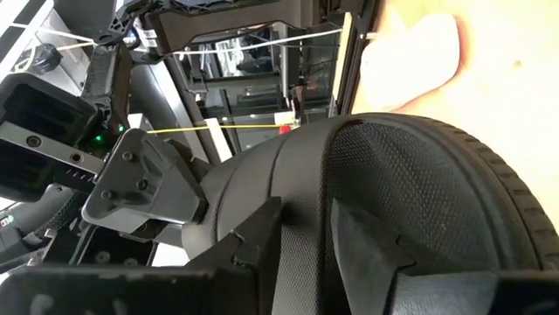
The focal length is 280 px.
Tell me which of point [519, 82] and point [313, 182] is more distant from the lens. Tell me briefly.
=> point [519, 82]
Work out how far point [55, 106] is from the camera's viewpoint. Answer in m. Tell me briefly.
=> It's roughly 0.151 m from the lens.
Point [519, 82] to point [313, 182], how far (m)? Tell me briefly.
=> Around 0.260 m, point to point.
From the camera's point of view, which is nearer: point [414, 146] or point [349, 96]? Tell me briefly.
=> Looks like point [414, 146].
